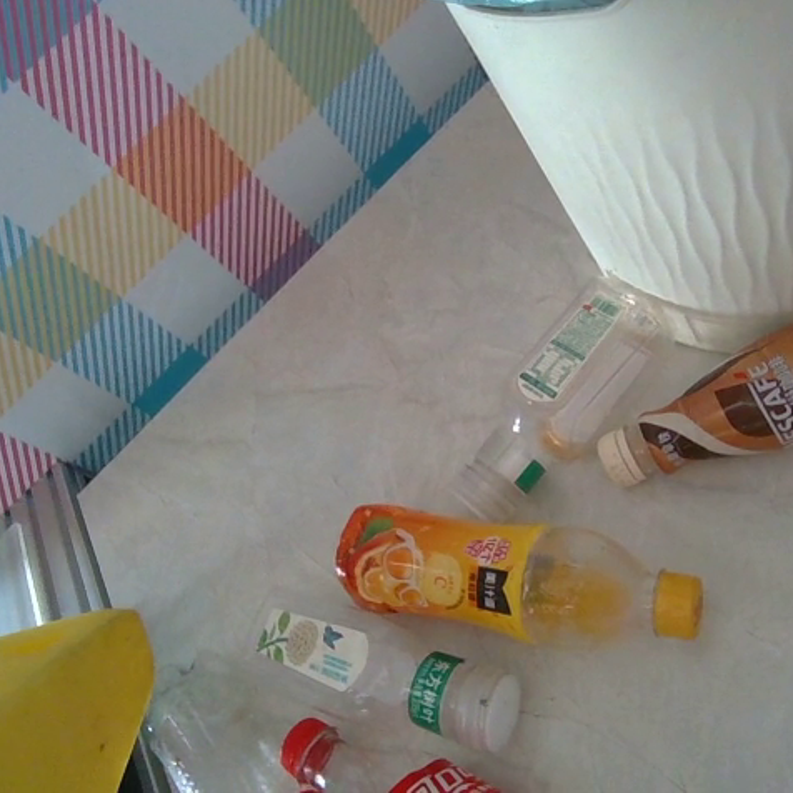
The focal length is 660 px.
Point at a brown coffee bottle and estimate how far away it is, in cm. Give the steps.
Location: (773, 402)
Endpoints: (741, 353), (779, 448)
Span in the image = √((779 − 741)² + (448 − 353)²) = 102 px
Real span ≈ 5.1 cm
Depth = focal length × real span ÷ span in the image = 660 × 5.1 ÷ 102 = 33.0 cm
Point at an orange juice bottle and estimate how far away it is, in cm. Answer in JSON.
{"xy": [507, 585], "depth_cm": 32.7}
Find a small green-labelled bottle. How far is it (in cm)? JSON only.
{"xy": [382, 668], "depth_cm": 34.5}
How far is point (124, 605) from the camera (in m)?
0.529
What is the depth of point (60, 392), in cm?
63.6
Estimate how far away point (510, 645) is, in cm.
37.4
